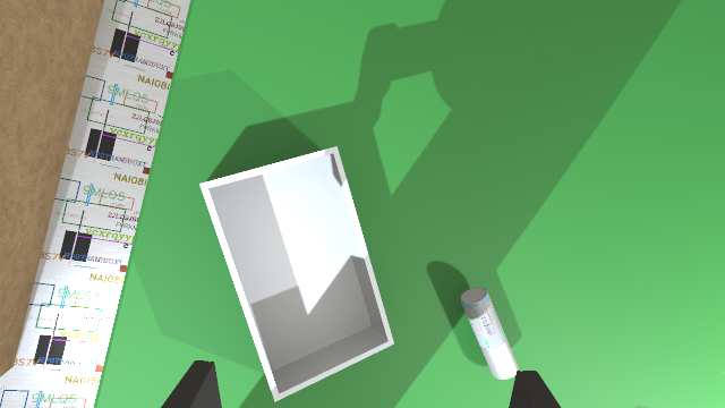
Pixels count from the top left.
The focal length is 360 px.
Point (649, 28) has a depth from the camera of 0.345 metres.
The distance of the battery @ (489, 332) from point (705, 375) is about 0.319 metres.
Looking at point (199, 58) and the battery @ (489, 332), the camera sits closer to point (199, 58).
